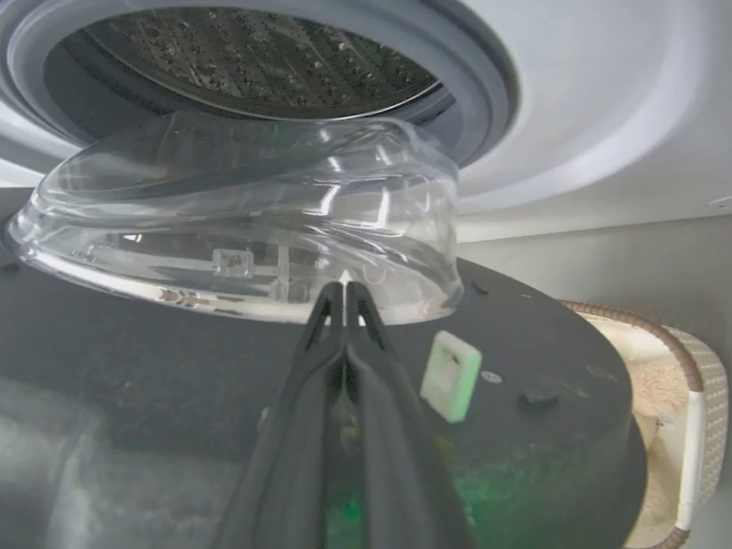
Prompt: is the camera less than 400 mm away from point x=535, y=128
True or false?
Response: true

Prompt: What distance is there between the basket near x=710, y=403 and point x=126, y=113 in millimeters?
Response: 584 mm

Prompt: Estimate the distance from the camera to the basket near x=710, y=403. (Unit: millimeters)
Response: 353 mm

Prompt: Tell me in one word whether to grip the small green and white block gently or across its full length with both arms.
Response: Gently

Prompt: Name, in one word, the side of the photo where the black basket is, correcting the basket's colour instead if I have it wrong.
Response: White

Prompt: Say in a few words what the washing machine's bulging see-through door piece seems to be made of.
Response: Clear glass or plastic

